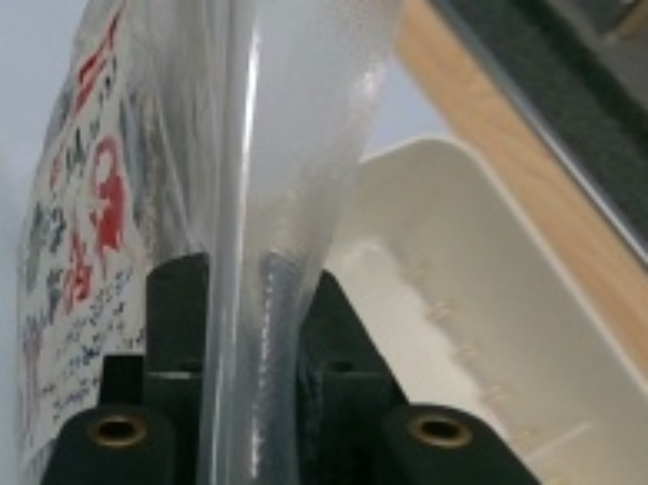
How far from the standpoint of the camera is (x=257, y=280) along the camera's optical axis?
0.290ft

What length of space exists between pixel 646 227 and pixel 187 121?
133.1cm

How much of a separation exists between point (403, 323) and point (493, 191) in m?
0.091

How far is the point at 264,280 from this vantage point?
0.291 ft

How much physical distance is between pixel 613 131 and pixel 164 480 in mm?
1467

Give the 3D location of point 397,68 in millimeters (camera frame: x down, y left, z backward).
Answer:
(-115, -45, -500)

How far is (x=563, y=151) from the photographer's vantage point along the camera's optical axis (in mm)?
1366

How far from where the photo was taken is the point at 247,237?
0.300ft

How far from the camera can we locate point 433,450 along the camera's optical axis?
0.070m

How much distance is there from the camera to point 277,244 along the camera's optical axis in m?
0.092

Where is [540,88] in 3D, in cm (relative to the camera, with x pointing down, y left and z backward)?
(-27.8, -37.9, -142.4)

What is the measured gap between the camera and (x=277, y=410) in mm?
79

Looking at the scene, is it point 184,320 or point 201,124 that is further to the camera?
point 201,124

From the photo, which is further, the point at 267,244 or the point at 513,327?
the point at 513,327

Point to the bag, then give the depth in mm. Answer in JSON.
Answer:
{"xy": [250, 84], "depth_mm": 98}

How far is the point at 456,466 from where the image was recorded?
2.70 inches

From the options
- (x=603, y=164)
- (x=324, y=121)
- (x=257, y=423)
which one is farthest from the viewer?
(x=603, y=164)
